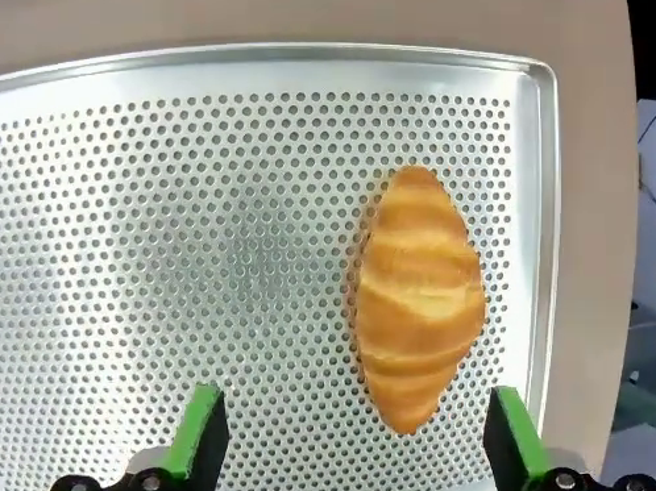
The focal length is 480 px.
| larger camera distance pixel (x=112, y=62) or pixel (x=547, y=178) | pixel (x=547, y=178) |
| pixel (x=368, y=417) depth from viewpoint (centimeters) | 27.5 |
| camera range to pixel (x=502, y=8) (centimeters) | 25.6 |
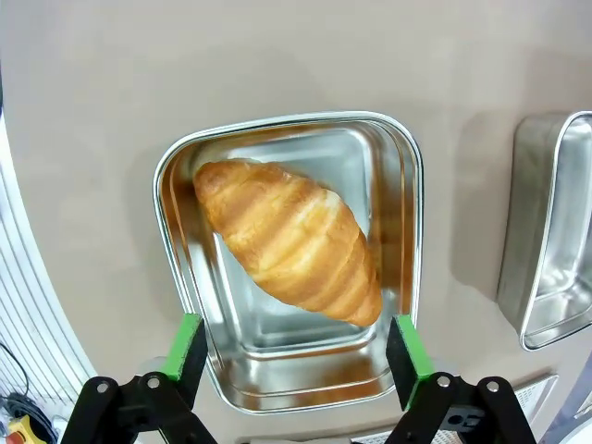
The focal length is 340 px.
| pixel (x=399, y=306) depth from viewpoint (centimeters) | 19.7 |
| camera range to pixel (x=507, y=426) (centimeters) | 7.2 |
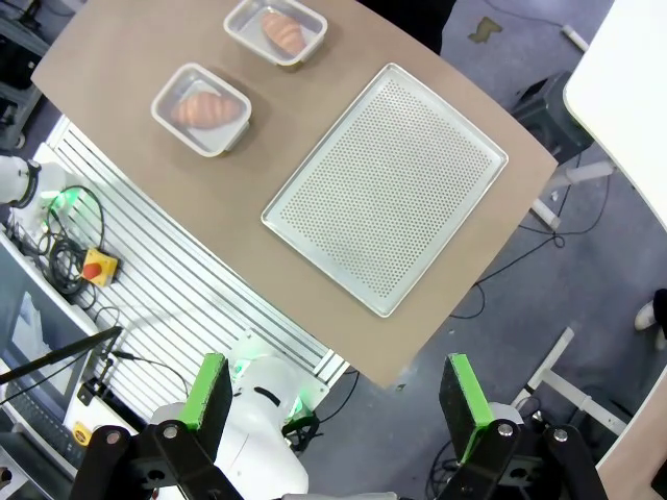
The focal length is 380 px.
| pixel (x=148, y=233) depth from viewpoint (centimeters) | 85.0 |
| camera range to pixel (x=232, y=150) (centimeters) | 69.9 |
